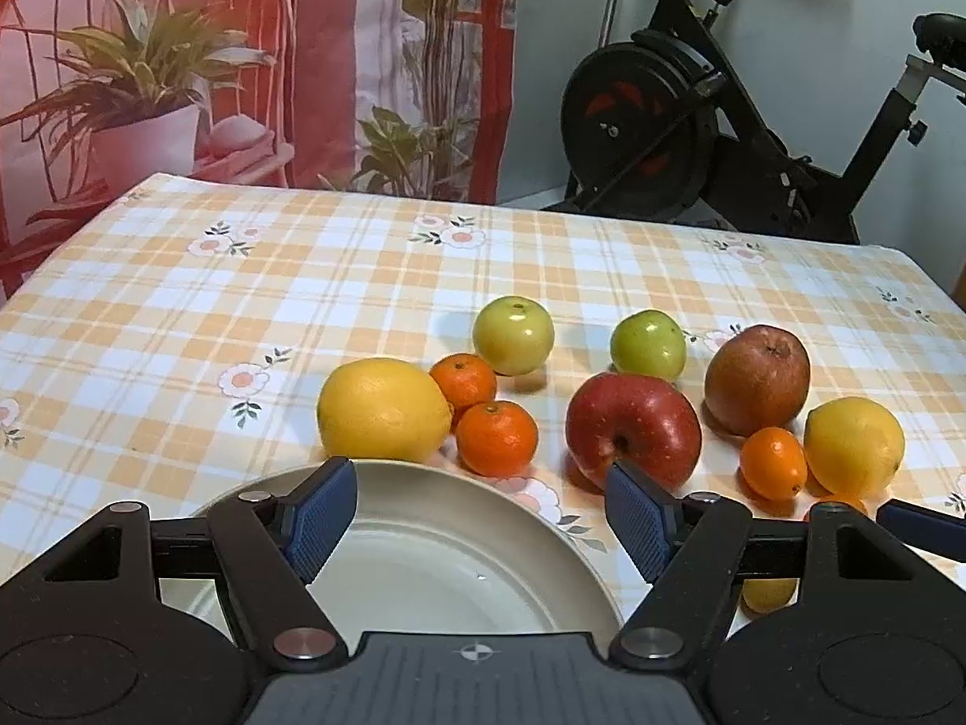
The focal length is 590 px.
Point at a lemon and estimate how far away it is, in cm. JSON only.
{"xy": [379, 406], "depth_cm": 26.1}
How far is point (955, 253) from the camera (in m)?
1.079
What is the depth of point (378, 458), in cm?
26.1
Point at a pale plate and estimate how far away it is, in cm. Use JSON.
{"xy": [436, 552], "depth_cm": 24.5}
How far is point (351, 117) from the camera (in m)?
0.821
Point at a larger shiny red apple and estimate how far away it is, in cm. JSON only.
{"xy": [642, 420], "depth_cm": 25.8}
